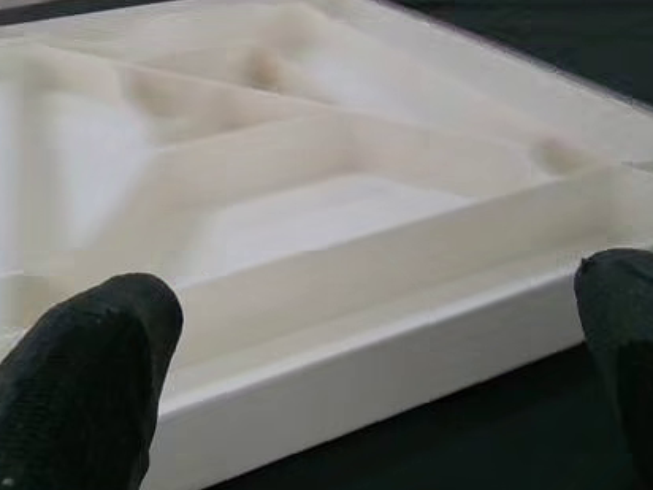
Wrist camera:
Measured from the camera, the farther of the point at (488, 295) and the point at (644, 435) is the point at (488, 295).
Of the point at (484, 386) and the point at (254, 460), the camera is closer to the point at (254, 460).
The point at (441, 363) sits 19.2 cm from the camera.
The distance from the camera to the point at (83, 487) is 6.8 cm.
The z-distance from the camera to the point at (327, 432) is 18.8 cm.
